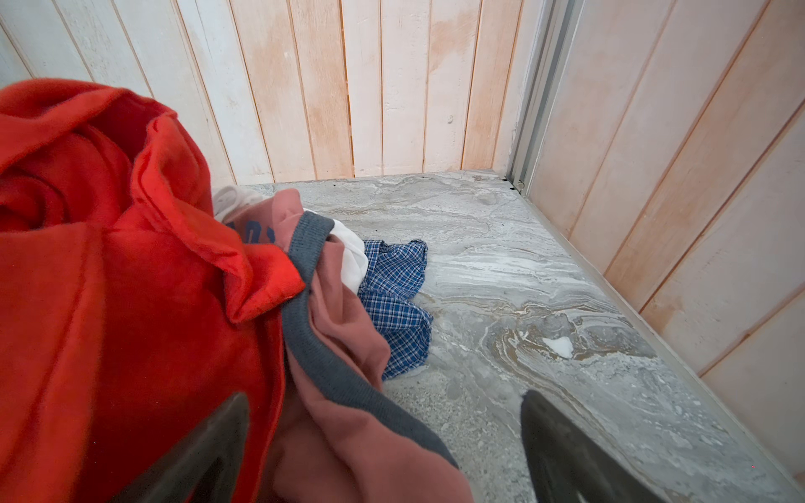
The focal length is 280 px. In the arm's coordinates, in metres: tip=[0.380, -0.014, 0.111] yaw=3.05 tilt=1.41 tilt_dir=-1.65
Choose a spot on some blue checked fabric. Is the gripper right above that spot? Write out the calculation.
Blue checked fabric: at (395, 275)
Where the gripper would land: (390, 502)
Error right in the picture: about 0.009 m
Error up in the picture: about 0.146 m
Picture right, in the arm's axes = (cos(yaw), sin(yaw)) = (cos(3.05), sin(3.05)) = (-0.996, 0.091)
Picture up, in the arm's axes = (-sin(yaw), cos(yaw)) = (-0.091, -0.996)
Move = error right * picture right + error up * picture up = 0.009 * (-0.996, 0.091) + 0.146 * (-0.091, -0.996) = (-0.022, -0.145) m
Target = tip + move = (0.380, -0.014) + (-0.022, -0.145) = (0.358, -0.159) m
Distance to move = sqrt((-0.022)^2 + (-0.145)^2) = 0.147 m
Lined up (within 0.02 m)? 0.147 >= 0.02, so no
